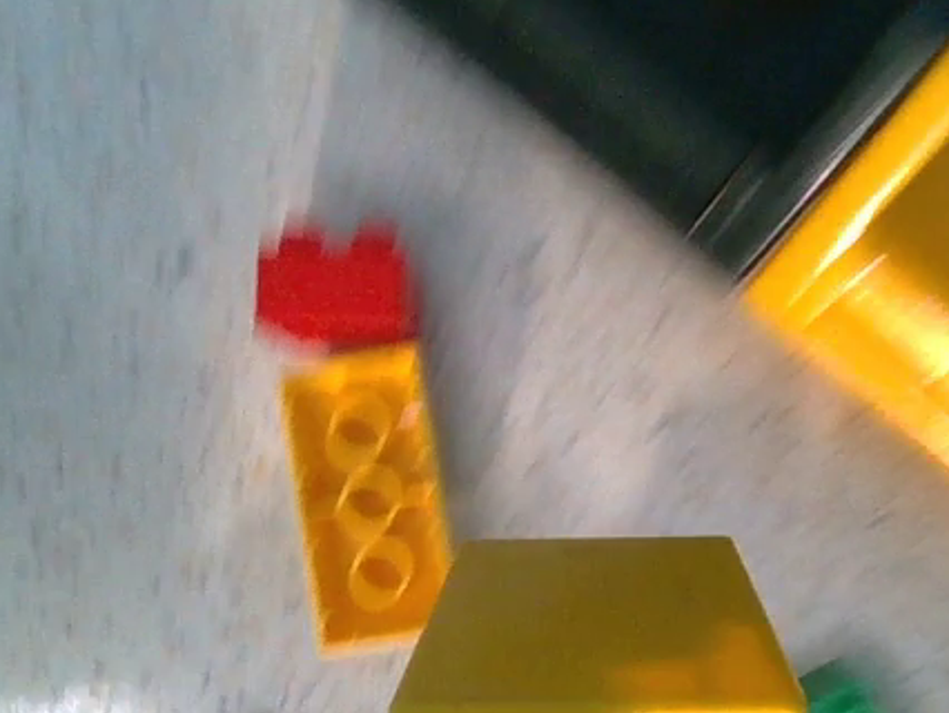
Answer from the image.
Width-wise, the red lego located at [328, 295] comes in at 0.9 inches.
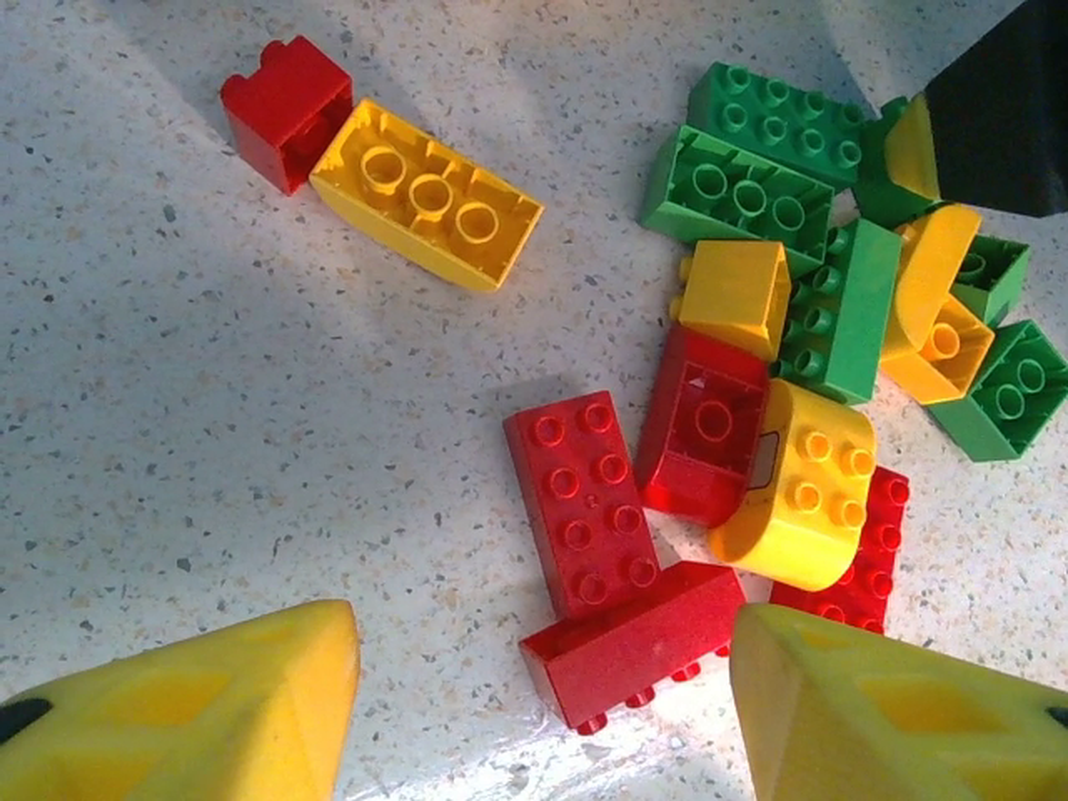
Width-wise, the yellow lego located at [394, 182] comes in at 1.4 inches.
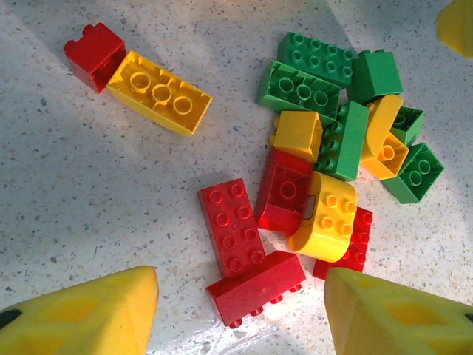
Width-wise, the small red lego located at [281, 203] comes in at 1.4 inches.
